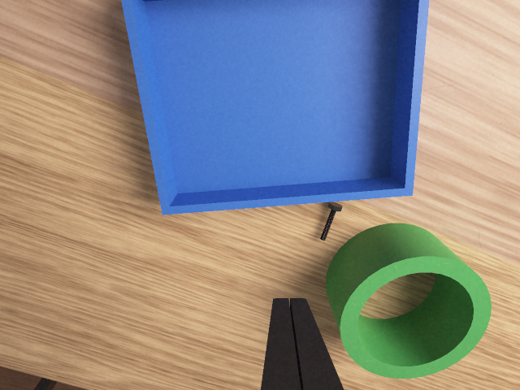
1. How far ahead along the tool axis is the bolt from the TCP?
about 107 mm
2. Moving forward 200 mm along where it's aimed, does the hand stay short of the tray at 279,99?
nope
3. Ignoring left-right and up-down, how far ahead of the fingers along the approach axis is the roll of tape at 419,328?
about 95 mm
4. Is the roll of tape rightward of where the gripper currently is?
yep
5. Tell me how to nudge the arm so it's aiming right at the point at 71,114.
135 mm left; 61 mm up
